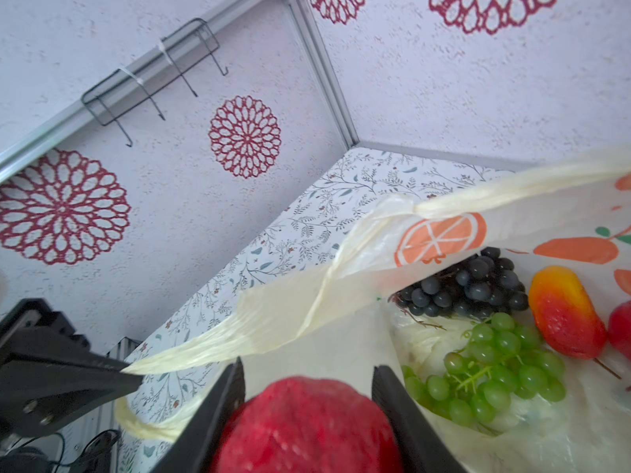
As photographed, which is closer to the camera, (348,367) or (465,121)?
(348,367)

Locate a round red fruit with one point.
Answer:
[303, 425]

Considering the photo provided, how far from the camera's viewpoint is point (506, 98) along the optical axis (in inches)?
15.57

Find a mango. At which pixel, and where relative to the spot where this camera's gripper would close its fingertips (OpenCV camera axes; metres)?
(565, 311), offset (0.216, 0.011, 0.137)

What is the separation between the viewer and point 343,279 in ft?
0.616

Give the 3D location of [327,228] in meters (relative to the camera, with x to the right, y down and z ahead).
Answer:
(0.023, -0.017, 0.528)

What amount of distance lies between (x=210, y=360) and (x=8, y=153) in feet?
1.685

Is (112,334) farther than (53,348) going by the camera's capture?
Yes

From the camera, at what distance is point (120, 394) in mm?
190

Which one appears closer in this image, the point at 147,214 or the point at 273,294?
the point at 273,294

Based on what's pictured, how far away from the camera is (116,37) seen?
436 millimetres

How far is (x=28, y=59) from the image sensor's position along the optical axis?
1.293 ft

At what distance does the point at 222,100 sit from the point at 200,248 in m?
0.322

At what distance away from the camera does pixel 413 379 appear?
26.3 cm

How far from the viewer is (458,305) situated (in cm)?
28.8

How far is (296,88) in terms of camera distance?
2.075 ft

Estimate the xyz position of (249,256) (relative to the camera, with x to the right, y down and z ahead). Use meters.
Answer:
(-0.149, 0.042, 0.593)

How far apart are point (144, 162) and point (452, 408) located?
612 millimetres

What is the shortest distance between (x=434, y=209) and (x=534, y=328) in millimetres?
206
